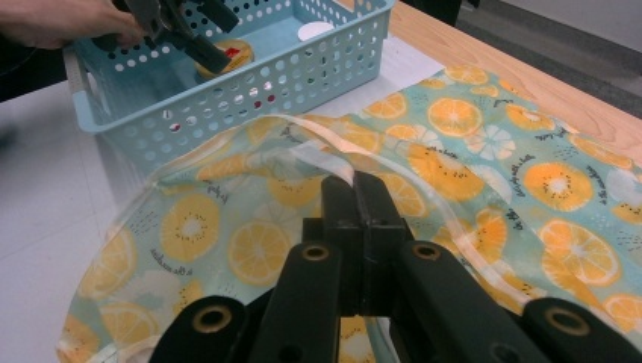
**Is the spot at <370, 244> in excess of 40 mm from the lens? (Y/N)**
Y

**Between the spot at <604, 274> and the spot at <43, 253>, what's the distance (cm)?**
Approximately 43.3 cm.

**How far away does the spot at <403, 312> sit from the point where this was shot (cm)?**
It's 7.3 cm away.

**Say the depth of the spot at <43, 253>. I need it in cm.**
Looks like 27.8 cm.

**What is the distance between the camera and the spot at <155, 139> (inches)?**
Its depth is about 10.7 in.

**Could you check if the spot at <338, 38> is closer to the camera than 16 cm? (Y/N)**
N

